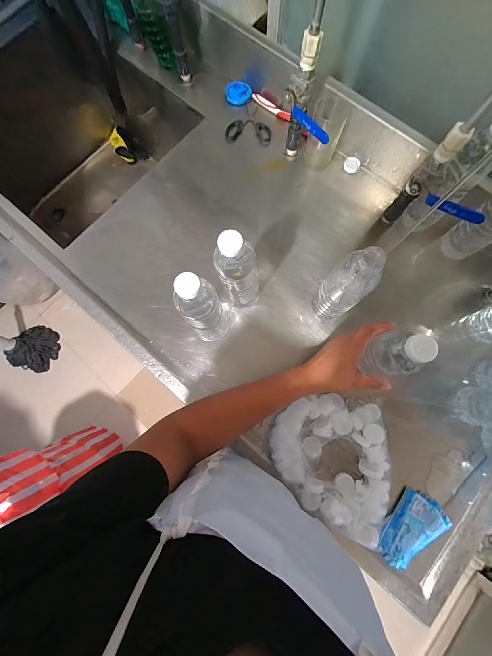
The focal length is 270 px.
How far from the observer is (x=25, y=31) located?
0.871m

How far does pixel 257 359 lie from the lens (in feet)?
1.700

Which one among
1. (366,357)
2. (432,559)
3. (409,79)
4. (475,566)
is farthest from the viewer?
(475,566)

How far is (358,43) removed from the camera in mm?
510

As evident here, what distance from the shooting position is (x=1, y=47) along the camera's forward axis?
2.673 feet

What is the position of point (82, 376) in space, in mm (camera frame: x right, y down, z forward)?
(-899, 265, 1503)

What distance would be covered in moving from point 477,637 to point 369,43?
1934mm

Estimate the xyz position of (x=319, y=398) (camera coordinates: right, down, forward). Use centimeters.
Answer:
(12.8, 12.2, 47.2)

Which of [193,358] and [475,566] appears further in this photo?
[475,566]

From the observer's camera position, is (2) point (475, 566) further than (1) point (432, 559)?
Yes

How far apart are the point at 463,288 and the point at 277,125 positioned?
21.59 inches

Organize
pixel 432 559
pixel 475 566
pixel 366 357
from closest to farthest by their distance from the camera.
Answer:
1. pixel 366 357
2. pixel 432 559
3. pixel 475 566

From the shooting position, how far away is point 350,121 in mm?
530

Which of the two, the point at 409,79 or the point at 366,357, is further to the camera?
the point at 409,79

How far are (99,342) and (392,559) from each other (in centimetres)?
149.2

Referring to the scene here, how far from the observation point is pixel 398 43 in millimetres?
475

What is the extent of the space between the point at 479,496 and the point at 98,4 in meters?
1.279

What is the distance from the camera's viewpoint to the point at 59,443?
1094 mm

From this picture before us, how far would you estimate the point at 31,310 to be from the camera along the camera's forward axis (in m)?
1.418

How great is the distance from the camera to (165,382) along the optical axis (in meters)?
0.492

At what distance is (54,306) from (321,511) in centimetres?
161.8

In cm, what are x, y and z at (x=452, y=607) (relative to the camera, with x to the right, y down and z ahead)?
(86.5, 117.3, 114.8)

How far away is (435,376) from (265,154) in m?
0.577
